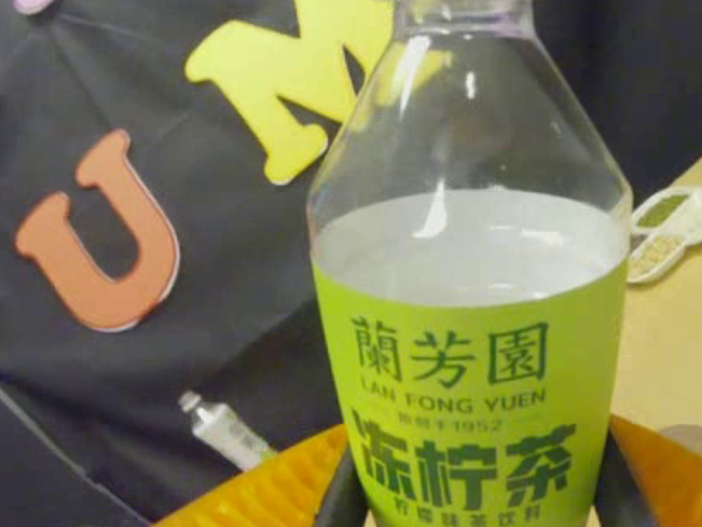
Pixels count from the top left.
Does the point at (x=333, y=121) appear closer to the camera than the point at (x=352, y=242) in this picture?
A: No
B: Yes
A
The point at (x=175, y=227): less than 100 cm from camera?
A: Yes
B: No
A
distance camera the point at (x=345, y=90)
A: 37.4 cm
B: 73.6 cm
B
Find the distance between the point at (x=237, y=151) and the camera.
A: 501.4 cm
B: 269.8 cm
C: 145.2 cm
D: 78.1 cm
D
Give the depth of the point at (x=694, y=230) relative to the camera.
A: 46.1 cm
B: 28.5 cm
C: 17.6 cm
A
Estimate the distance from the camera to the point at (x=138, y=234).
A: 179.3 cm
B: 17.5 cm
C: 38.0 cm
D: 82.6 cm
D
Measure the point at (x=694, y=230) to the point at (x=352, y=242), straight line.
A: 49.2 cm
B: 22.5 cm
A
